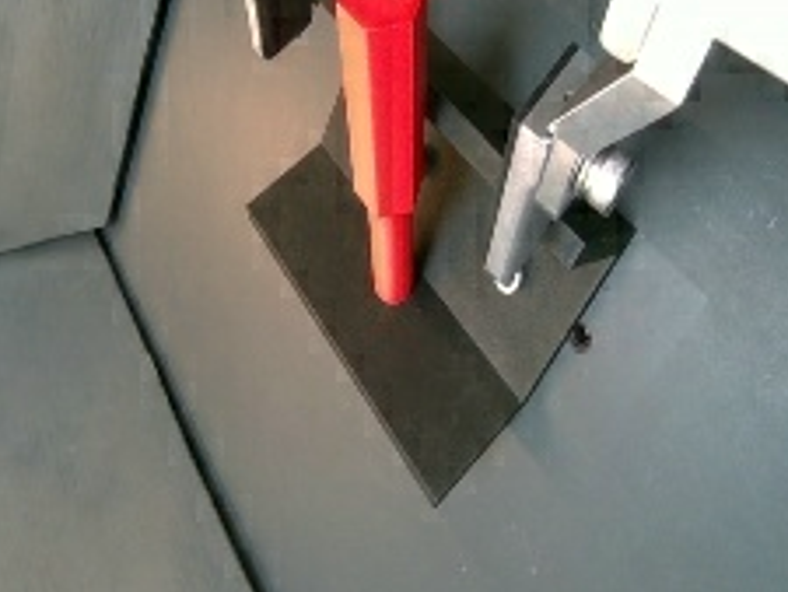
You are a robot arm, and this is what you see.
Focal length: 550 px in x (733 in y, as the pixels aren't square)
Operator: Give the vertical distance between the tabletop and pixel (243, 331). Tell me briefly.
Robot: Its height is 0.0 centimetres.
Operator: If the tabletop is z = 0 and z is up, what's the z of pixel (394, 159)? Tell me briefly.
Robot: It's 6.0 centimetres up.
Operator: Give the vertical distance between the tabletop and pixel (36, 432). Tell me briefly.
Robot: It's 6.2 centimetres up.
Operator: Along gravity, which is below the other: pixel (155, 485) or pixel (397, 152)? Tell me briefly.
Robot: Pixel (155, 485) is lower.
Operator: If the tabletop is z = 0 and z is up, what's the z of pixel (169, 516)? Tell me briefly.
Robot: It's 2.4 centimetres up.
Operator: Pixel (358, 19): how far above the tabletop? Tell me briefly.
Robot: It's 8.5 centimetres up.
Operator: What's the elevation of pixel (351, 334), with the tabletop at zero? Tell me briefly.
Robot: Its height is 3.3 centimetres.
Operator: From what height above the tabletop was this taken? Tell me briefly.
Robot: The camera is at 18.5 centimetres.
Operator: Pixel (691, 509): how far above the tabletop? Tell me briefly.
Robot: It's 0.0 centimetres up.
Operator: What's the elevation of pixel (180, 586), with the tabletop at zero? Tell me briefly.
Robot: Its height is 3.0 centimetres.
